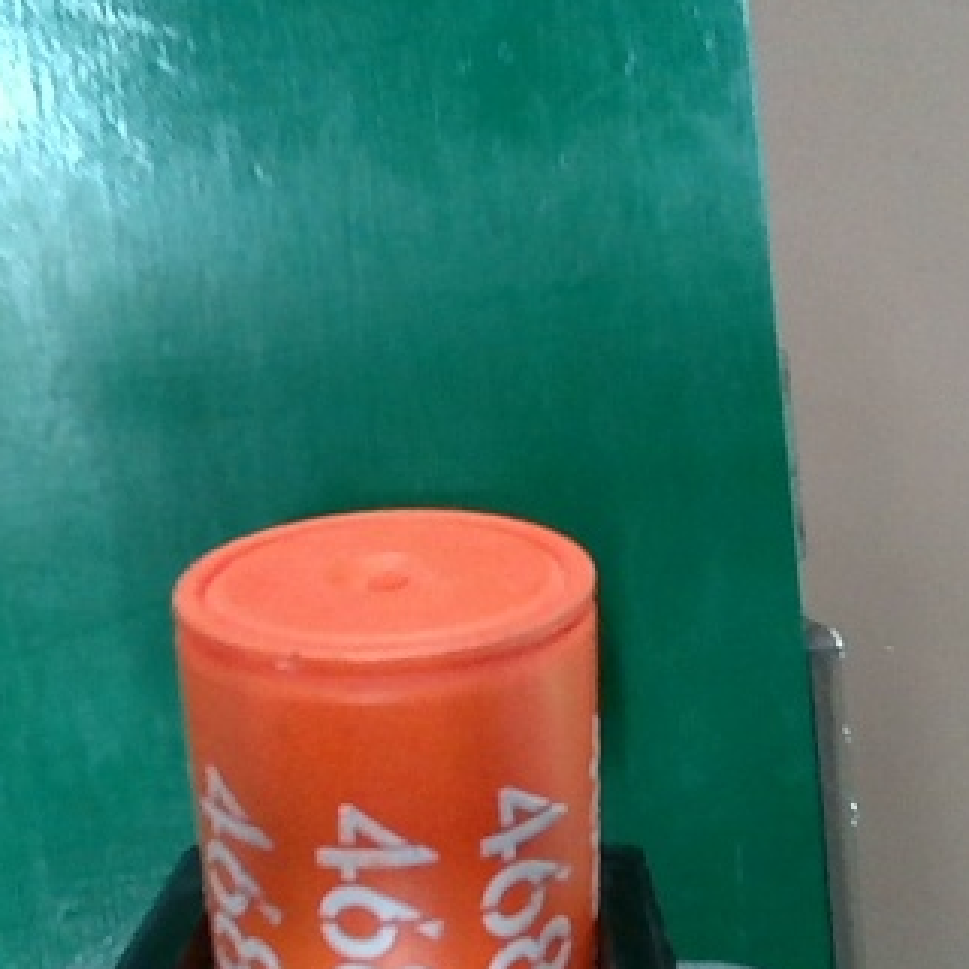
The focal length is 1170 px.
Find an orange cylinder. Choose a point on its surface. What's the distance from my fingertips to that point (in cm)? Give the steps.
Where the fingertips would meet: pixel (416, 908), depth ≈ 16.4 cm
Orange cylinder: pixel (390, 843), depth ≈ 11.0 cm
Ahead = object depth - fingertip depth = 11.0 - 16.4 = -5.4 cm
Right of the fingertips ≈ 0.1 cm
Down from the fingertips ≈ -2.7 cm
Total distance = √(ahead² + right² + down²) = √((-5.4)² + 0.1² + (-2.7)²) = 6.0 cm
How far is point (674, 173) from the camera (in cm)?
16.9
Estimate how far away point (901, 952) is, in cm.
26.7
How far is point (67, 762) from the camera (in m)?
0.168
